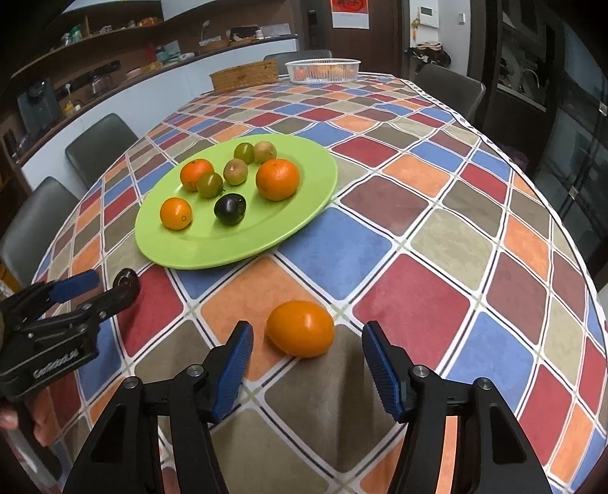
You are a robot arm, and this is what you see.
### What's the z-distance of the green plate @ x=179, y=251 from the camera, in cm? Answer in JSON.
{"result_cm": 17.0}

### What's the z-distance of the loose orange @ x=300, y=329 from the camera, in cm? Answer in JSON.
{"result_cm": 11.7}

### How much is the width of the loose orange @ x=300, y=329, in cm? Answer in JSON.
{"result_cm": 3.8}

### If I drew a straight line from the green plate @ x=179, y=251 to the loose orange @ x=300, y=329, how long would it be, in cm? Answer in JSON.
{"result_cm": 12.1}

